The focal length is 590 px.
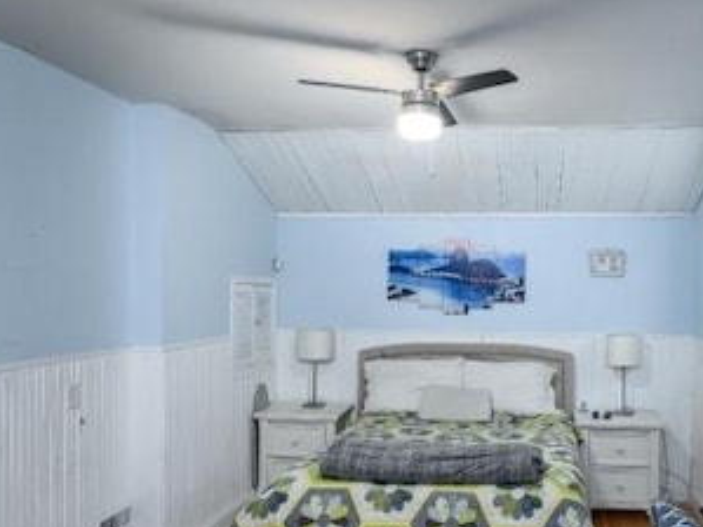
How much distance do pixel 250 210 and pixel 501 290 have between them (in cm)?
203

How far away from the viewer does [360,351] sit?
193 inches

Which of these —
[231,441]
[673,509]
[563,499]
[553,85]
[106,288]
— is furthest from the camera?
[231,441]

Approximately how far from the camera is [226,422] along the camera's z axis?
4348 millimetres

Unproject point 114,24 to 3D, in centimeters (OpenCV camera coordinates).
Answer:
(-87, -93, 268)

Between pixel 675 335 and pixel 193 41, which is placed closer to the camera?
pixel 193 41

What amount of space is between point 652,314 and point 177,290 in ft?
11.1

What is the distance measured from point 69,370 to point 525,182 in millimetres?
3021

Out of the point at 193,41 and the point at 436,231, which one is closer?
the point at 193,41

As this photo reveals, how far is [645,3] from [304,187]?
3.16m

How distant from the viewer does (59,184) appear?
10.9 feet

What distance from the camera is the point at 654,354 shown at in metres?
4.17

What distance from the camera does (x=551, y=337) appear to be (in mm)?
4440

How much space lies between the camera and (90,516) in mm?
3417

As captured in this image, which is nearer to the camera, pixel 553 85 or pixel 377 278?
pixel 553 85

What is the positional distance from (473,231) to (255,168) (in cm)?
172

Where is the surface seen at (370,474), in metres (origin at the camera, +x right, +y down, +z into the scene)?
(0.12, 0.98, 2.73)

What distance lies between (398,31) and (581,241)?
8.79 feet

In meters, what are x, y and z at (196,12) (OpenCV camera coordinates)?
(-0.53, -0.94, 2.49)

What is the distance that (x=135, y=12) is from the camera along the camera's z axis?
2547 millimetres

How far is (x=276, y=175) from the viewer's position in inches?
188

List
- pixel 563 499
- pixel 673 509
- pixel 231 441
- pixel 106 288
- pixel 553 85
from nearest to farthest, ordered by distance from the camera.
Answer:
pixel 673 509
pixel 563 499
pixel 553 85
pixel 106 288
pixel 231 441

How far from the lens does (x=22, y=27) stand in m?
2.82
